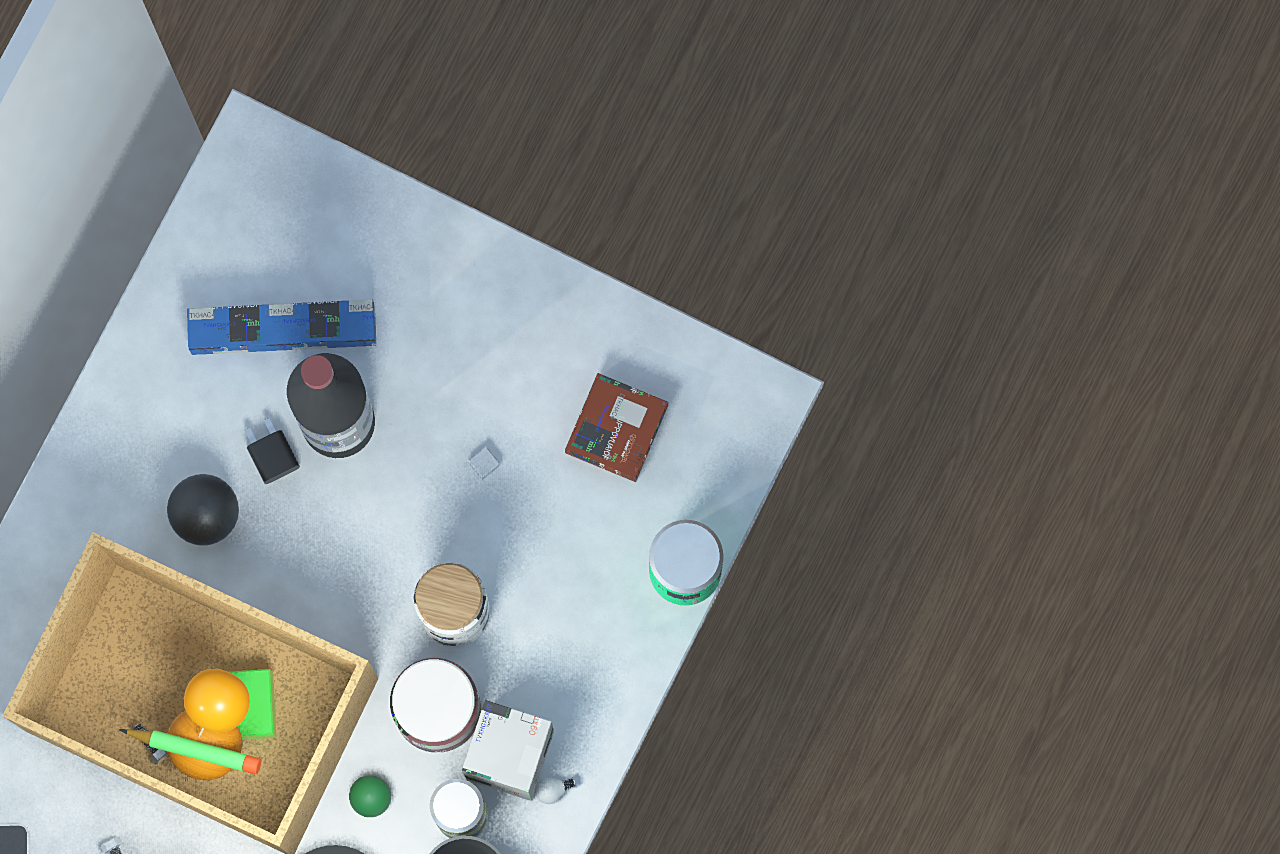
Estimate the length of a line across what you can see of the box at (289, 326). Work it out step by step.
True span ≈ 19.1 cm
Opposite edges: (188, 331), (375, 322)
Span in the image = √((375 - 188)² + (331 - 322)²) = 187 px
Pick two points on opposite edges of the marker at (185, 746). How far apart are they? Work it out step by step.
True span ≈ 14.8 cm
Opposite edges: (119, 729), (259, 766)
Span in the image = √((259 - 119)² + (766 - 729)²) = 145 px
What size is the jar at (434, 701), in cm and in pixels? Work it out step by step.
True span ≈ 9.4 cm
Opposite edges: (415, 663), (457, 747)
Span in the image = √((457 - 415)² + (747 - 663)²) = 94 px
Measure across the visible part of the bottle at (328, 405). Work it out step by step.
True span ≈ 7.4 cm
Opposite edges: (296, 419), (366, 391)
Span in the image = √((366 - 296)² + (419 - 391)²) = 75 px
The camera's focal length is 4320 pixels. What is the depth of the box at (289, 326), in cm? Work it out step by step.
Depth = focal length · true span / span in the image = 4320 · 19.1 / 187 = 441.2 cm
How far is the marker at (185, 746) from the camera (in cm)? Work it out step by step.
Depth = focal length · true span / span in the image = 4320 · 14.8 / 145 = 440.9 cm
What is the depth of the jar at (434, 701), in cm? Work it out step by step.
Depth = focal length · true span / span in the image = 4320 · 9.4 / 94 = 432.0 cm
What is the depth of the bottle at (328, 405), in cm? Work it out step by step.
Depth = focal length · true span / span in the image = 4320 · 7.4 / 75 = 426.2 cm
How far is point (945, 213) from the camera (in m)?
5.08
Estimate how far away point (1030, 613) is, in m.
5.01
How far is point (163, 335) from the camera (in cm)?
444.8
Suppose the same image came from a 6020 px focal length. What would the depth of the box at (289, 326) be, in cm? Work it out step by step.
Depth = focal length · true span / span in the image = 6020 · 19.1 / 187 = 614.9 cm
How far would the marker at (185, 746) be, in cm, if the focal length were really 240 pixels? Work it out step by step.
Depth = focal length · true span / span in the image = 240 · 14.8 / 145 = 24.5 cm
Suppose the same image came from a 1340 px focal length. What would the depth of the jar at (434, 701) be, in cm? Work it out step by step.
Depth = focal length · true span / span in the image = 1340 · 9.4 / 94 = 134.0 cm
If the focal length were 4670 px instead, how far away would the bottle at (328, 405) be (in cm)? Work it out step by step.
Depth = focal length · true span / span in the image = 4670 · 7.4 / 75 = 460.8 cm
